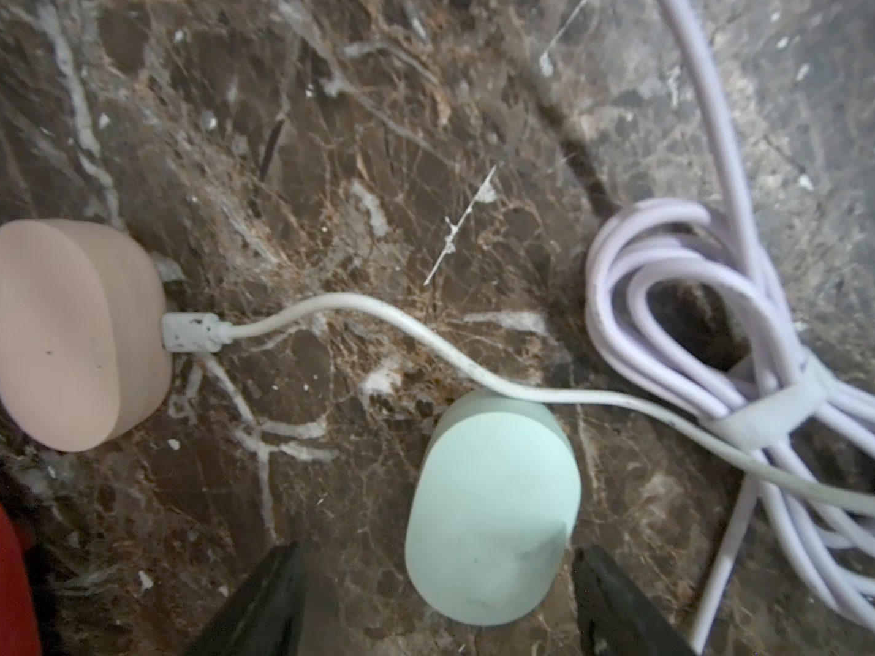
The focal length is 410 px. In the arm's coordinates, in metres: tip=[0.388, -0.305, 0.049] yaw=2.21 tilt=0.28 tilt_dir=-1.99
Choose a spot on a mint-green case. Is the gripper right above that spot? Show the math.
Mint-green case: at (489, 505)
Where the gripper would land: (442, 535)
Offset right in the picture ≈ 0.012 m
Offset up in the picture ≈ 0.008 m
Picture right, in the arm's axes = (cos(yaw), sin(yaw)) = (cos(2.21), sin(2.21)) = (-0.597, 0.803)
Picture up, in the arm's axes = (-sin(yaw), cos(yaw)) = (-0.803, -0.597)
Move = offset right × picture right + offset up × picture up = 0.012 × (-0.597, 0.803) + 0.008 × (-0.803, -0.597) = (-0.014, 0.005) m
Goal = tip + move = (0.388, -0.305) + (-0.014, 0.005) = (0.374, -0.300) m
Length of the move = √((-0.014)² + 0.005²) = 0.015 m
Lined up (within 0.02 m)? 0.015 < 0.02, so yes
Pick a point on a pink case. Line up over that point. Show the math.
Pink case: at (69, 335)
Where the gripper would land: (442, 535)
Offset right in the picture ≈ -0.096 m
Offset up in the picture ≈ 0.047 m
Picture right, in the arm's axes = (cos(yaw), sin(yaw)) = (cos(2.21), sin(2.21)) = (-0.597, 0.803)
Picture up, in the arm's axes = (-sin(yaw), cos(yaw)) = (-0.803, -0.597)
Move = offset right × picture right + offset up × picture up = -0.096 × (-0.597, 0.803) + 0.047 × (-0.803, -0.597) = (0.020, -0.105) m
Goal = tip + move = (0.388, -0.305) + (0.020, -0.105) = (0.408, -0.410) m
Length of the move = √(0.020² + (-0.105)²) = 0.107 m
Already lined up (within 0.02 m)? 0.107 ≥ 0.02, so no
